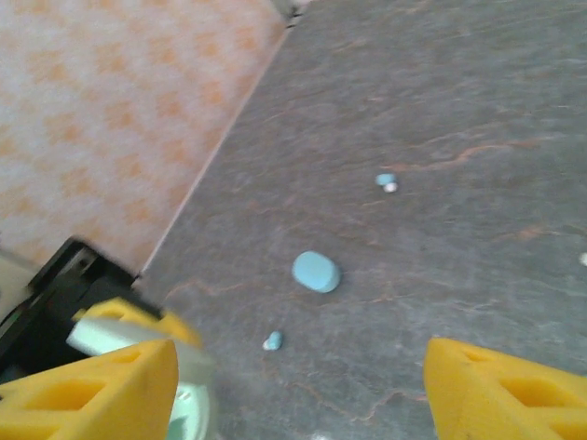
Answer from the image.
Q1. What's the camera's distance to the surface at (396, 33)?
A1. approx. 55.0 centimeters

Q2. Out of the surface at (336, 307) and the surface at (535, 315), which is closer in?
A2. the surface at (535, 315)

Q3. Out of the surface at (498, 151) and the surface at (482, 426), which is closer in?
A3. the surface at (482, 426)

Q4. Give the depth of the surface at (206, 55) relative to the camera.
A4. approx. 73.0 centimeters

